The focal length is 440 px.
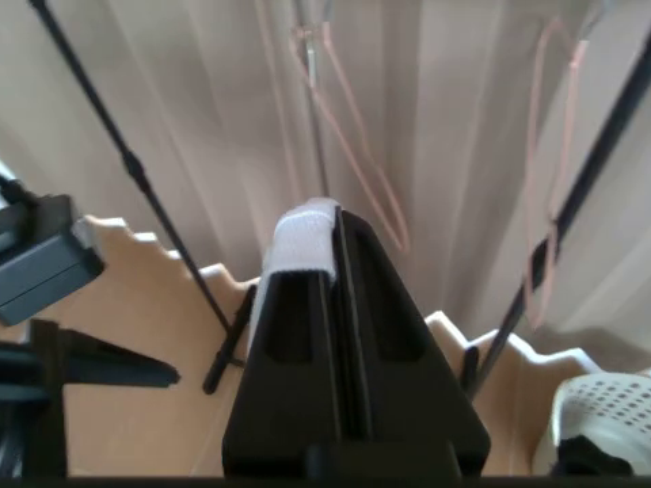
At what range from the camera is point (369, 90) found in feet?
2.665

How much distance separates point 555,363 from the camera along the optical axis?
4.500 ft

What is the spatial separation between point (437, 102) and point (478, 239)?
0.419 m

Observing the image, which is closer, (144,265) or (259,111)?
(259,111)

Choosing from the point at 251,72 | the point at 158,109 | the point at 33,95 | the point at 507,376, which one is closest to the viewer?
the point at 251,72

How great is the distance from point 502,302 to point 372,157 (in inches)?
23.13

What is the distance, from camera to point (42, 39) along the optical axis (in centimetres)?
95.1

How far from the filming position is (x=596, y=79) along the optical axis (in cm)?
66.2

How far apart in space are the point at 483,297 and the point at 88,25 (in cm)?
112.0

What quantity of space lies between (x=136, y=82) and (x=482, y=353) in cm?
121.4

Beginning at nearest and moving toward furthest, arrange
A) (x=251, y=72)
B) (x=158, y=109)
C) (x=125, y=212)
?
(x=251, y=72) → (x=158, y=109) → (x=125, y=212)

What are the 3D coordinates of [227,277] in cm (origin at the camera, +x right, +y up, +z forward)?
(-37.1, -12.6, 165.9)

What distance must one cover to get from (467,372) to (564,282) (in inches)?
16.07

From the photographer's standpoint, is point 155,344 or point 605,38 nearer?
point 605,38

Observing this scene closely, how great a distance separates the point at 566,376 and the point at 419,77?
1059 mm

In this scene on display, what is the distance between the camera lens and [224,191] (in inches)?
47.17

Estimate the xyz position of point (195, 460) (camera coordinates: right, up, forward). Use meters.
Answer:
(-0.384, -0.643, 1.286)

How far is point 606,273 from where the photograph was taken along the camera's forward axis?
1.002m

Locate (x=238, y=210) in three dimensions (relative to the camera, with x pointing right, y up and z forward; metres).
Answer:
(-0.250, 0.096, 1.260)

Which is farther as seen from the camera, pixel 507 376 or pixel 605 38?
pixel 507 376

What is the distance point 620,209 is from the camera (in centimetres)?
86.5

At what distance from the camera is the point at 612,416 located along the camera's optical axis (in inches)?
45.48

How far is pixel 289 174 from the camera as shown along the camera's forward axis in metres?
1.093
